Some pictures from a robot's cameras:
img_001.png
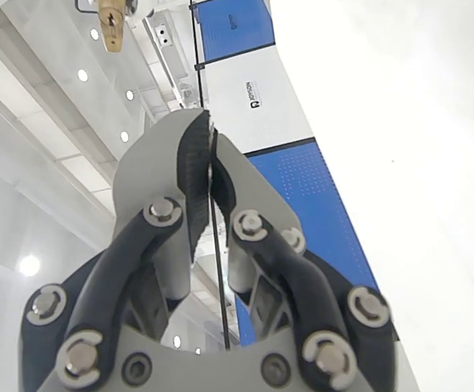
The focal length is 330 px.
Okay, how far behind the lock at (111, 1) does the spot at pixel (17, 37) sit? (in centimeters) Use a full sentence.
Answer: Taking the lock at (111, 1) as the reference, the spot at pixel (17, 37) is farther away by 407 cm.
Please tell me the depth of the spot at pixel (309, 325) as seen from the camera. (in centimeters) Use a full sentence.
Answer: From where the picture was taken, the spot at pixel (309, 325) is about 7 cm away.
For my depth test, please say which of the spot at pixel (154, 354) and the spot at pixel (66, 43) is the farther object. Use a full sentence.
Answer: Of the two, the spot at pixel (154, 354) and the spot at pixel (66, 43), the farther is the spot at pixel (66, 43).
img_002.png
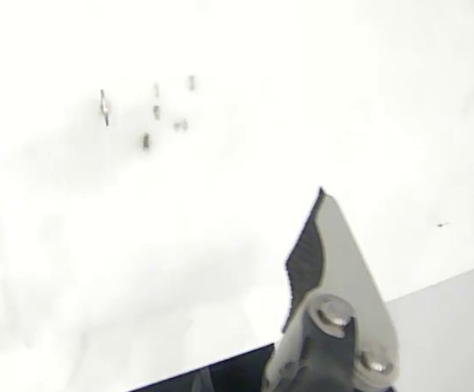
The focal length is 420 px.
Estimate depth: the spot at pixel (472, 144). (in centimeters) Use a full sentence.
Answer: The distance between the lens and the spot at pixel (472, 144) is 39 cm.
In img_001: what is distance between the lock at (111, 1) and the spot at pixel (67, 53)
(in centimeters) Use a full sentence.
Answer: Taking depth into account, the lock at (111, 1) and the spot at pixel (67, 53) are 572 cm apart.
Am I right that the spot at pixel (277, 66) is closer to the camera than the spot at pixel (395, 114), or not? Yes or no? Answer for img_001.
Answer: no
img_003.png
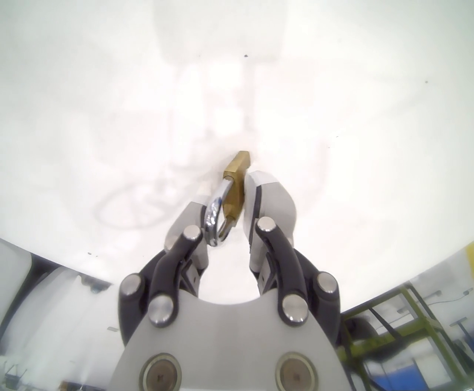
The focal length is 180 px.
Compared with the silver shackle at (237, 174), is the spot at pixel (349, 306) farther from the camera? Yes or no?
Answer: yes
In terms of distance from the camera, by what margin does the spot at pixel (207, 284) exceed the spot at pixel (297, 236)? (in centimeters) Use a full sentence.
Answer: Behind the spot at pixel (297, 236), at a greater camera distance, sits the spot at pixel (207, 284), by 5 cm.
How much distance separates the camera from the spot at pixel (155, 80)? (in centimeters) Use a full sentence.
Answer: The picture puts the spot at pixel (155, 80) at a depth of 10 cm.
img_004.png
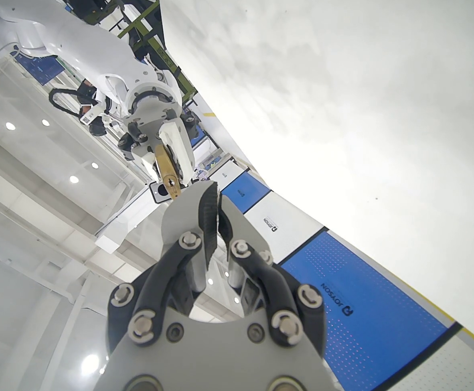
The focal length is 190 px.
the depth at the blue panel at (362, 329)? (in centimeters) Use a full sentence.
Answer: Looking through the camera, the blue panel at (362, 329) is about 161 cm away.
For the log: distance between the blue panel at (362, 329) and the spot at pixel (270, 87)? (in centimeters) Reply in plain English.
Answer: Straight-line distance, the blue panel at (362, 329) to the spot at pixel (270, 87): 212 cm.
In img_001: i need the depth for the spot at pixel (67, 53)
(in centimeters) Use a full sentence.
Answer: The distance from the camera to the spot at pixel (67, 53) comes out to 475 cm.
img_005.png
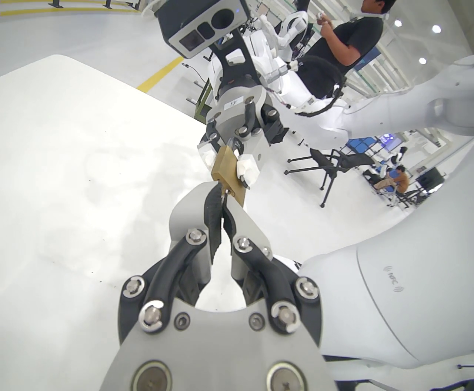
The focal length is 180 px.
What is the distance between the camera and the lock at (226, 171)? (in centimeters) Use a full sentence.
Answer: As far as I can tell, the lock at (226, 171) is 13 cm from the camera.
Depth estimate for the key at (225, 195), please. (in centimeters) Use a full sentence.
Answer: The estimated depth of the key at (225, 195) from the camera is 13 cm.
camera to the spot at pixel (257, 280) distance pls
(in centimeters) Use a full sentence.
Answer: From the viewpoint of this photo, the spot at pixel (257, 280) is 8 cm away.
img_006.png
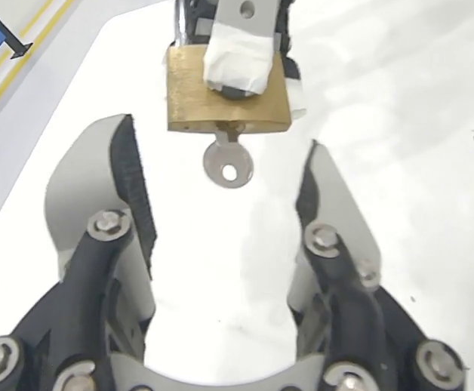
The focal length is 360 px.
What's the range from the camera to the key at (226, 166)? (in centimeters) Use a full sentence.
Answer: The distance between the lens and the key at (226, 166) is 14 cm.
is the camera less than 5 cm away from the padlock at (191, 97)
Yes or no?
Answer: no
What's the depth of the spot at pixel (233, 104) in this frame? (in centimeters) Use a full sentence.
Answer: From the viewpoint of this photo, the spot at pixel (233, 104) is 13 cm away.
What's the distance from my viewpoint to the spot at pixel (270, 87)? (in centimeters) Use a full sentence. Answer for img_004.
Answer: As far as I can tell, the spot at pixel (270, 87) is 25 cm from the camera.
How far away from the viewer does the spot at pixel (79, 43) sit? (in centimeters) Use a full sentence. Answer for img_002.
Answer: From where the picture was taken, the spot at pixel (79, 43) is about 21 cm away.
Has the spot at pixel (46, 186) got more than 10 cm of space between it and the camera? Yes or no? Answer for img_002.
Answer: yes
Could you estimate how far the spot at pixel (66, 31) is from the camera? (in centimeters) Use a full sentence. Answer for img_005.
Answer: The spot at pixel (66, 31) has a depth from the camera of 164 cm.
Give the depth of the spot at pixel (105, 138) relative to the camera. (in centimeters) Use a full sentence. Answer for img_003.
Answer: The z-distance from the camera to the spot at pixel (105, 138) is 12 cm.
